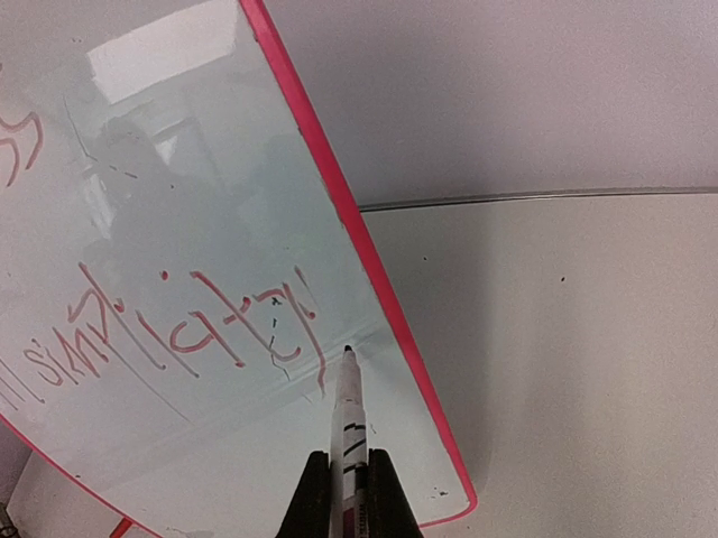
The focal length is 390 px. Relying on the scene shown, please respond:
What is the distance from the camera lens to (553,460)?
25.6 centimetres

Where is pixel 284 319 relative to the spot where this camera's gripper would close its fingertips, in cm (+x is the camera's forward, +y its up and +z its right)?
(5.3, 3.2, -2.8)

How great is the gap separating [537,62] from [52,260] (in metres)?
0.472

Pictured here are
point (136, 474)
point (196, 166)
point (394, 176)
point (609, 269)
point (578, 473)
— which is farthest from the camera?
point (394, 176)

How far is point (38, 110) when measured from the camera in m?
0.100

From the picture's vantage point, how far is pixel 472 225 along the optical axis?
46.8 cm

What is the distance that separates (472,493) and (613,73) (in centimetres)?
44.8

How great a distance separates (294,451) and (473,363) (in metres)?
0.213

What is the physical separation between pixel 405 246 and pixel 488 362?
0.198m

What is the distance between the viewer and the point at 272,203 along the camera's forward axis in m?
0.123

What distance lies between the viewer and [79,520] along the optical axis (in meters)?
0.368

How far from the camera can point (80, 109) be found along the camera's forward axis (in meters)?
0.103

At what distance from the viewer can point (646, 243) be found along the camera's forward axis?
34.3cm

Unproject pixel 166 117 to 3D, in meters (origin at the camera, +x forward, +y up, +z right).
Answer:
(0.107, 0.049, -0.058)

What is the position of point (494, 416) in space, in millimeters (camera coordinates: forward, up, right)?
(304, -128, 125)

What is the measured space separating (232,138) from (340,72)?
15.92 inches

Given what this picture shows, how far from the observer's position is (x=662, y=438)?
0.726ft

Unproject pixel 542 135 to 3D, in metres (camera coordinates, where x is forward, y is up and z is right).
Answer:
(0.425, 0.169, 0.242)

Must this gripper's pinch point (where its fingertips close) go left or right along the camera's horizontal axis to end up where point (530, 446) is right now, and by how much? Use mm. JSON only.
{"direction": "right", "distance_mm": 146}

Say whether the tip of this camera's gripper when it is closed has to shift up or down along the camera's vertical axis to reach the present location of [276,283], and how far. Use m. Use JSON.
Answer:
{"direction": "up", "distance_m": 0.046}

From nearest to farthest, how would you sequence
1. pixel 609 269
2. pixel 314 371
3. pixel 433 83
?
pixel 314 371 < pixel 609 269 < pixel 433 83

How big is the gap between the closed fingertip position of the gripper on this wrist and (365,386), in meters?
0.072

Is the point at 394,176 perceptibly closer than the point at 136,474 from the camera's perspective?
No

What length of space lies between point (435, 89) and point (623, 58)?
0.234m

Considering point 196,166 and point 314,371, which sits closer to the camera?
point 196,166

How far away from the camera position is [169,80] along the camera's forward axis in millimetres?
101
